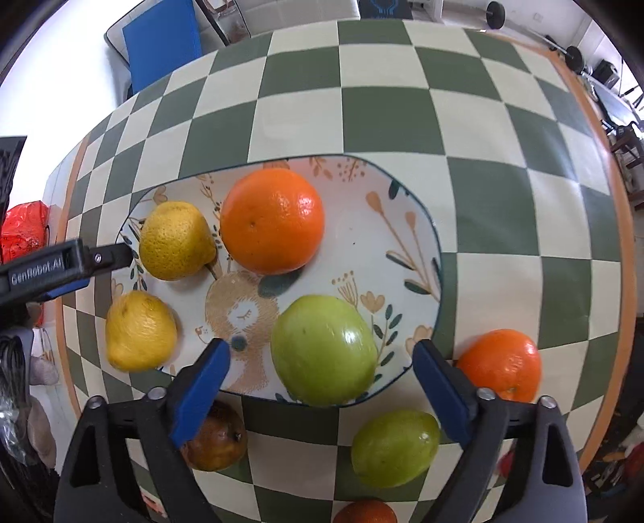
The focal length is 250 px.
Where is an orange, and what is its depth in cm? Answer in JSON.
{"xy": [273, 220], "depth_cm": 11.7}
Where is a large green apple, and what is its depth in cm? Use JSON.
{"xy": [324, 350], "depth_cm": 10.9}
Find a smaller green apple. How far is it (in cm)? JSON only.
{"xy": [395, 447], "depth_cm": 11.0}
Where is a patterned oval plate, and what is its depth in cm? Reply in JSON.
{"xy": [403, 225], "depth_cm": 13.9}
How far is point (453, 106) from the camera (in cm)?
15.3
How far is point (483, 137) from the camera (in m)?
0.147
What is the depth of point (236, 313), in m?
0.169
